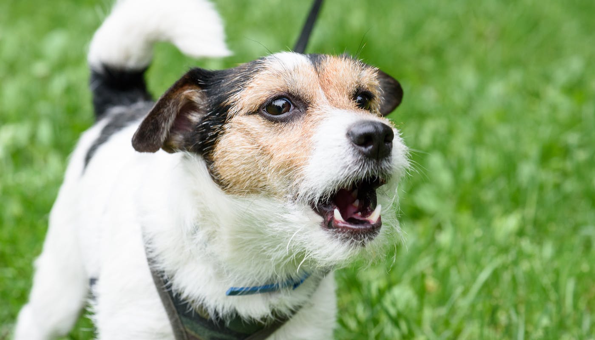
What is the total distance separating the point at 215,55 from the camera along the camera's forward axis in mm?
2672

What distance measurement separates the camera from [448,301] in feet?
10.8

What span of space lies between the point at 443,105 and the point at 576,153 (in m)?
1.23

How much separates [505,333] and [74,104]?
3.68m

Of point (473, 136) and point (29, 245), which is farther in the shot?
point (473, 136)

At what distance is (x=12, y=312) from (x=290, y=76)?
2.10 meters

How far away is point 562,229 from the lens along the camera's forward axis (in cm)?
397

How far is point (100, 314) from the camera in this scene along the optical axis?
8.08ft

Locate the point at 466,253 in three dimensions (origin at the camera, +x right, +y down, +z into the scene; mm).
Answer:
(962, 477, 3623)

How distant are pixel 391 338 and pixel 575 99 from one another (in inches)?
137

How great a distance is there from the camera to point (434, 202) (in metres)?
4.22

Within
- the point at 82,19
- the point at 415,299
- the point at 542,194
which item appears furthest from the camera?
the point at 82,19

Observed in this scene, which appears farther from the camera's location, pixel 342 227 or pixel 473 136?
pixel 473 136

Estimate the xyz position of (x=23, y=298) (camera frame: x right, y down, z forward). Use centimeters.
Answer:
(-149, 70, 346)

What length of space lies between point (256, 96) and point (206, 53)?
1.53ft

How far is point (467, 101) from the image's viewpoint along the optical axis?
220 inches

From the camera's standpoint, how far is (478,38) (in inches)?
277

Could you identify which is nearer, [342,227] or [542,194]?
[342,227]

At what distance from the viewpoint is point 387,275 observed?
3531 mm

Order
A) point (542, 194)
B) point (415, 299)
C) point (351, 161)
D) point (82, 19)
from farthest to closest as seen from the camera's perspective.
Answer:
point (82, 19) > point (542, 194) > point (415, 299) > point (351, 161)

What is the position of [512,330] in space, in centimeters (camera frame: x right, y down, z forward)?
(102, 76, 302)

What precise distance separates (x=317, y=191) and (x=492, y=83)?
4158 millimetres

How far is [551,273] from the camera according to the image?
11.2ft
